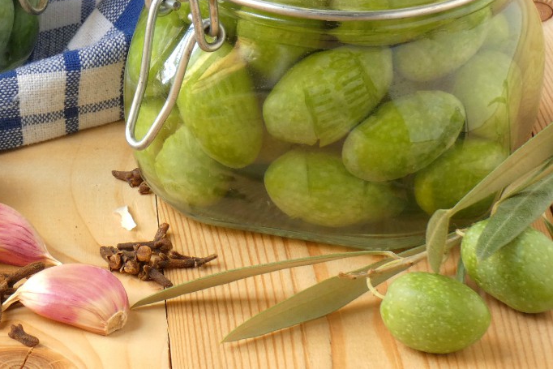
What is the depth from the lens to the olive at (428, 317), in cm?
111.2
